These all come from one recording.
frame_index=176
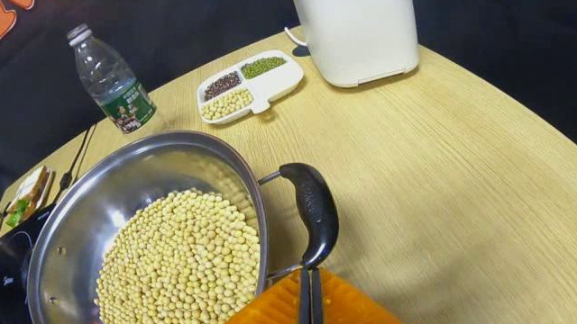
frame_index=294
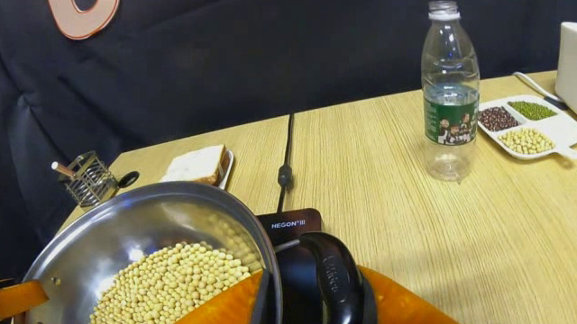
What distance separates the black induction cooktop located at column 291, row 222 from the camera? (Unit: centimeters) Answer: about 26.3 cm
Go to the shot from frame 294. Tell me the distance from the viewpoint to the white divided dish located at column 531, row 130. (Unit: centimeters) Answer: about 27.9 cm
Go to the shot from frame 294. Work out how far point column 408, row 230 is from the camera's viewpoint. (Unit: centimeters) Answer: about 26.5 cm
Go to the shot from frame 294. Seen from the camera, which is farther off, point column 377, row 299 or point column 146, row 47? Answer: point column 146, row 47
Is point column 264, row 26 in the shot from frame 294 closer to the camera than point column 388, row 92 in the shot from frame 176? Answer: no
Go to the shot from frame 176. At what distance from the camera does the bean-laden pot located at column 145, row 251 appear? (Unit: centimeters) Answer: about 22.7 cm
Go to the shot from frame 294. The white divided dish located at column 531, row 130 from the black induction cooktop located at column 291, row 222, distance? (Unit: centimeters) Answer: about 33.8 cm
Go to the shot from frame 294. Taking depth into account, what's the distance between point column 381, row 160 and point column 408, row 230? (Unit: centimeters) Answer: about 13.3 cm
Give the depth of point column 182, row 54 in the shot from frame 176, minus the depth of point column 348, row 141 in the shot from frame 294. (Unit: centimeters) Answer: 13.7 cm
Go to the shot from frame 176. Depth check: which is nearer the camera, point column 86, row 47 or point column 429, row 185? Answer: point column 429, row 185
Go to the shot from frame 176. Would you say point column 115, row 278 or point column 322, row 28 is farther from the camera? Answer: point column 322, row 28
